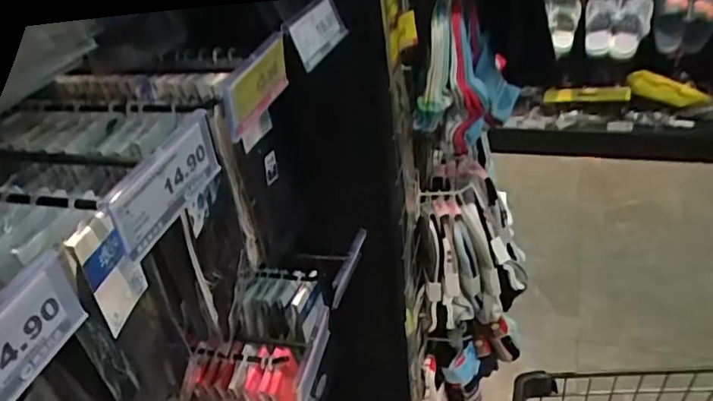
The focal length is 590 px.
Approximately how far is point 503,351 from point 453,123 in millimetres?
539

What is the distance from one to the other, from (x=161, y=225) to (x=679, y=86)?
8.073 ft

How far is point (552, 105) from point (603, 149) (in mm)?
264

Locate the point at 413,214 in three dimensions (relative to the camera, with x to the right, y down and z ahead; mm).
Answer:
(79, 20, 823)

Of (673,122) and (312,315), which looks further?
(673,122)

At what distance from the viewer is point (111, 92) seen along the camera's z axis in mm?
615

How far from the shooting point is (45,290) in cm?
27.0

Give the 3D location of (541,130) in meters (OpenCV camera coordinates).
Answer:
(0.716, -0.272, 2.275)

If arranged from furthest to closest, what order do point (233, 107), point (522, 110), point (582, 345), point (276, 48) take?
point (522, 110) > point (582, 345) > point (276, 48) > point (233, 107)

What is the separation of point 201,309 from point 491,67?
0.451 m

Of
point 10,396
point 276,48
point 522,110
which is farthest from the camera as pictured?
point 522,110

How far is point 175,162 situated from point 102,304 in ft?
0.411

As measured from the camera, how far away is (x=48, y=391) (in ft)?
1.598

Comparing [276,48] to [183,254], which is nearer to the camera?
[276,48]

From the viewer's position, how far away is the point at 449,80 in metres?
0.656

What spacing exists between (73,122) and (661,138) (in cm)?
229.8

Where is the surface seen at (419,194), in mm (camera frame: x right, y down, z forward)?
(90, -8, 830)

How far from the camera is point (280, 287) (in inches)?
29.81

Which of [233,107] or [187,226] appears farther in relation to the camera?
[187,226]

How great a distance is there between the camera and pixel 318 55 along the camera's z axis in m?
0.526

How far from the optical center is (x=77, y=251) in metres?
0.384

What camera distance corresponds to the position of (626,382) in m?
0.799

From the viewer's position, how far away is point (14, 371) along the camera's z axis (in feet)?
0.849
